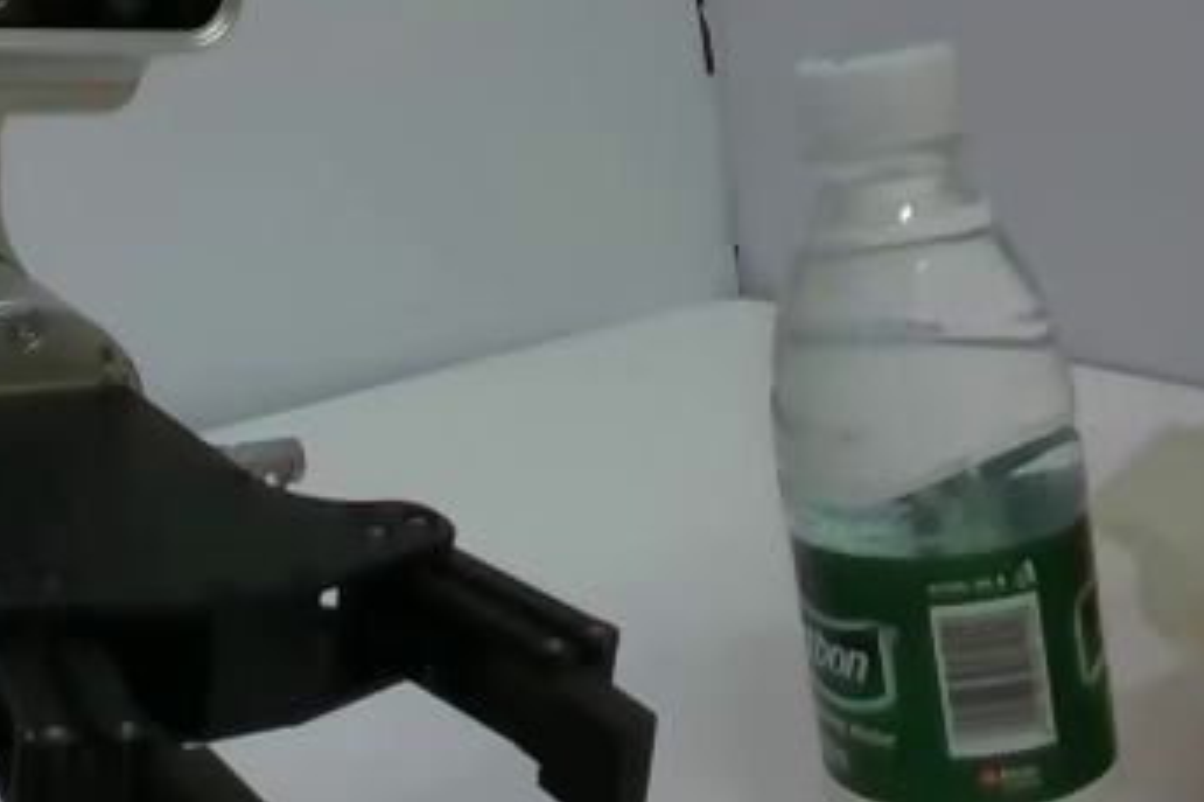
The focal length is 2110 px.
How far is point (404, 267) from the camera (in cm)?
97.0
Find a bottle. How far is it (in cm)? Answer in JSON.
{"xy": [925, 401], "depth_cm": 41.5}
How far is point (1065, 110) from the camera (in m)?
0.79
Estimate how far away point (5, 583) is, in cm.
35.1
